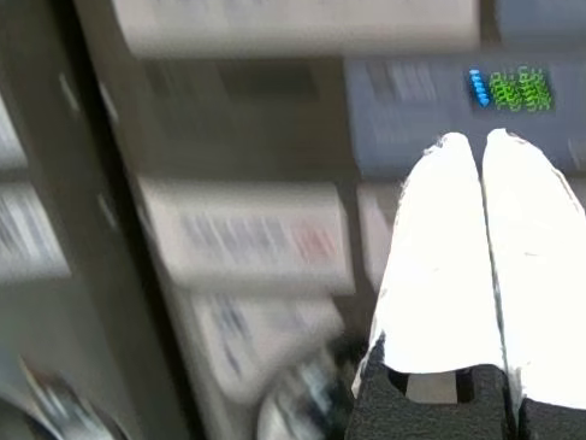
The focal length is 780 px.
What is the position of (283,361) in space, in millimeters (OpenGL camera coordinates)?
(-8, -146, -835)

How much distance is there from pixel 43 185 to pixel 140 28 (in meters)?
0.212

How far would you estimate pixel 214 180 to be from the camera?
27.81 inches

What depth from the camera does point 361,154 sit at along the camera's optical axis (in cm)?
65.7

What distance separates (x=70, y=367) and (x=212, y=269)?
0.802 ft

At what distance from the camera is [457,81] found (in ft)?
1.967

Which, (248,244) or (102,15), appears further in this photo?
(248,244)

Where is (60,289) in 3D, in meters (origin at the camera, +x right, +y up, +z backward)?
(-0.232, -0.070, -0.845)

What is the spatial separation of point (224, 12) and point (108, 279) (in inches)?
13.84

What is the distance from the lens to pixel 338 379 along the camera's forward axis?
840 millimetres

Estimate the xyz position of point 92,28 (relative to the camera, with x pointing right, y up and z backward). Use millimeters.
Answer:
(-159, 154, -653)

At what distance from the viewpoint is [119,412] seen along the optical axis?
0.957m

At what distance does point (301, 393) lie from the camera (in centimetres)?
86.5

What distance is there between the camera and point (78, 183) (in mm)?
776

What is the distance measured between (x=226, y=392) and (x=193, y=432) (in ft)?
0.532

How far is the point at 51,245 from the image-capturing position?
31.87 inches

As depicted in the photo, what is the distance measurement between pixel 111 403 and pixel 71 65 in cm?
41.2

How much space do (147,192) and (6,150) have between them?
12.8 cm

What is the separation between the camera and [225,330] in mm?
824
